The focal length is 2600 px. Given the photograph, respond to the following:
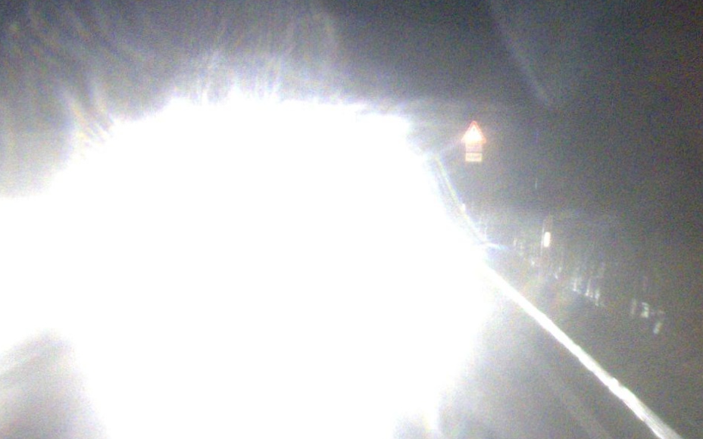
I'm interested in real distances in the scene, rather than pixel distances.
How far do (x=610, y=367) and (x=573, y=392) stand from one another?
6.07ft

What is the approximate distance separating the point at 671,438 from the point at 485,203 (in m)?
56.9

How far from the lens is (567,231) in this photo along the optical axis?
3463cm

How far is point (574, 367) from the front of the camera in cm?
2018

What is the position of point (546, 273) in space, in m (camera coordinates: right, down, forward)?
(2.58, 0.71, 34.32)

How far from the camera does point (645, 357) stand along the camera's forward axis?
19.9 m

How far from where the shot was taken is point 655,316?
23.8 meters

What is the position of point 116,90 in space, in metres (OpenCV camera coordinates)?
(-6.12, -3.34, 67.67)

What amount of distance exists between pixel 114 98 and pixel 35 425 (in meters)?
52.4

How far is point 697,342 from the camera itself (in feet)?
67.4

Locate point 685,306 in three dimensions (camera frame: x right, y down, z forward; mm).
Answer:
(2767, 711, 21434)

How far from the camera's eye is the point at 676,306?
72.5 ft

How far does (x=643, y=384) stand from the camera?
18.2 metres

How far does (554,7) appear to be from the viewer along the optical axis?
56.0ft

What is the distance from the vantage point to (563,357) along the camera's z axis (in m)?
21.3
